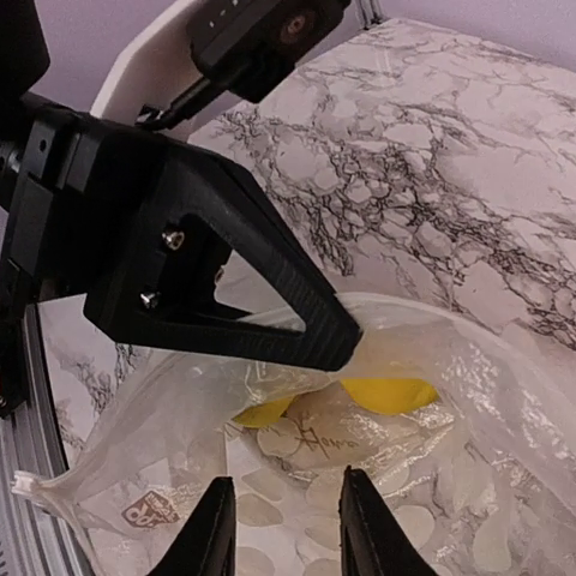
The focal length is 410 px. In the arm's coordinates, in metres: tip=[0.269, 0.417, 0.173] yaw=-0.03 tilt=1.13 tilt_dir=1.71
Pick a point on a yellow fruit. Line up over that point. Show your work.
Yellow fruit: pixel (379, 395)
Going straight down, the gripper lands at: (372, 524)
Gap right in the picture ≈ 0.016 m
Gap up in the picture ≈ 0.073 m
Picture right, in the arm's axes = (cos(yaw), sin(yaw)) = (cos(-0.03), sin(-0.03)) = (1.000, -0.030)
Picture up, in the arm's axes = (-sin(yaw), cos(yaw)) = (0.030, 1.000)
Move = gap right · picture right + gap up · picture up = 0.016 · (1.000, -0.030) + 0.073 · (0.030, 1.000) = (0.018, 0.073) m
Target = tip + move = (0.269, 0.417) + (0.018, 0.073) = (0.287, 0.490) m
Distance to move = √(0.018² + 0.073²) = 0.075 m
Lined up before moving (within 0.02 m)? 0.075 ≥ 0.02, so no
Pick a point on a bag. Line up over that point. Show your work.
Bag: pixel (495, 479)
Going straight down, the gripper lands at: (372, 524)
Gap right in the picture ≈ 0.078 m
Gap up in the picture ≈ 0.015 m
Picture right, in the arm's axes = (cos(yaw), sin(yaw)) = (cos(-0.03), sin(-0.03)) = (1.000, -0.030)
Picture up, in the arm's axes = (-sin(yaw), cos(yaw)) = (0.030, 1.000)
Move = gap right · picture right + gap up · picture up = 0.078 · (1.000, -0.030) + 0.015 · (0.030, 1.000) = (0.078, 0.013) m
Target = tip + move = (0.269, 0.417) + (0.078, 0.013) = (0.347, 0.430) m
Distance to move = √(0.078² + 0.013²) = 0.079 m
Lined up before moving (within 0.02 m)? 0.079 ≥ 0.02, so no
